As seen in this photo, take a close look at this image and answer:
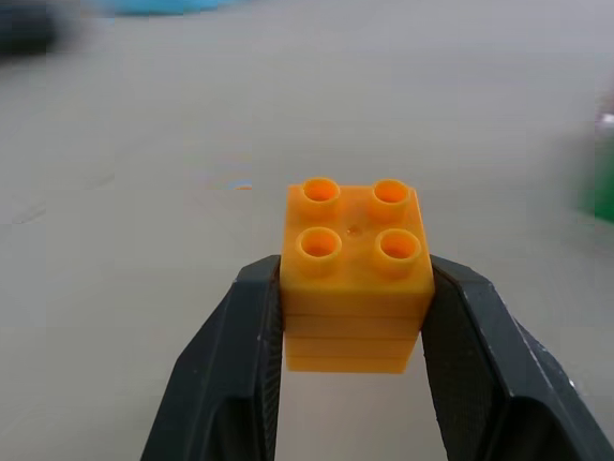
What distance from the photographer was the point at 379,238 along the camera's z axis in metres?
0.09

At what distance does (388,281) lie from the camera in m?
0.09

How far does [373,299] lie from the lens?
0.09m

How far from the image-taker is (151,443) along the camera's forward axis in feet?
0.19

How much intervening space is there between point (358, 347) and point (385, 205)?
3.4cm

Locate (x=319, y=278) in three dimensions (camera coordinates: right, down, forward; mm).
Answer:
(3, 10, 88)

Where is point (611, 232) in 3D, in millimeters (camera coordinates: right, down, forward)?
(135, 1, 182)

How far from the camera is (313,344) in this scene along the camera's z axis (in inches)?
3.93

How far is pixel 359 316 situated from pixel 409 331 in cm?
1.3

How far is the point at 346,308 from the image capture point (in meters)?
0.09

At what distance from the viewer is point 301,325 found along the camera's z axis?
3.76 inches

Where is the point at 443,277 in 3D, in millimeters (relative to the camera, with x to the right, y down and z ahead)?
(28, 9, 85)

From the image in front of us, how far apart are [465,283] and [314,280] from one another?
0.098 feet

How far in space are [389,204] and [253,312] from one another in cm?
4.1

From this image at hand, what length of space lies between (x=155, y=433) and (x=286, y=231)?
5.1 centimetres

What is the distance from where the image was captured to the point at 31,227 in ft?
0.67

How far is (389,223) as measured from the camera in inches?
3.84

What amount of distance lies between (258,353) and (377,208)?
0.05 metres
